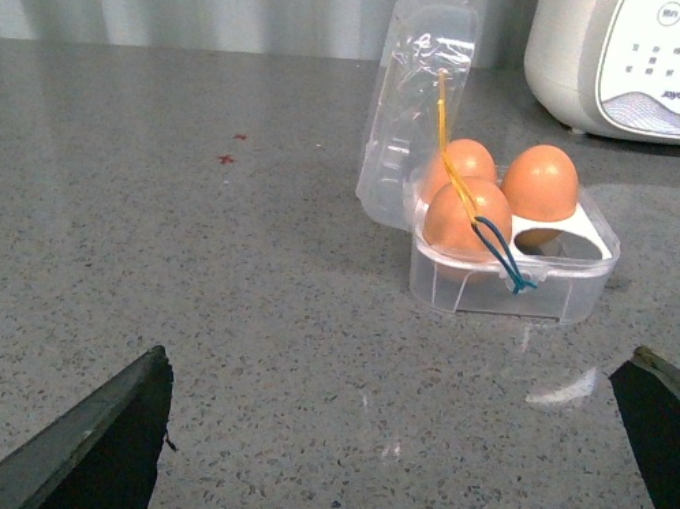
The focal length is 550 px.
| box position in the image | (510, 292) |
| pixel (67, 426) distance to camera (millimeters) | 77 |
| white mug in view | False. |
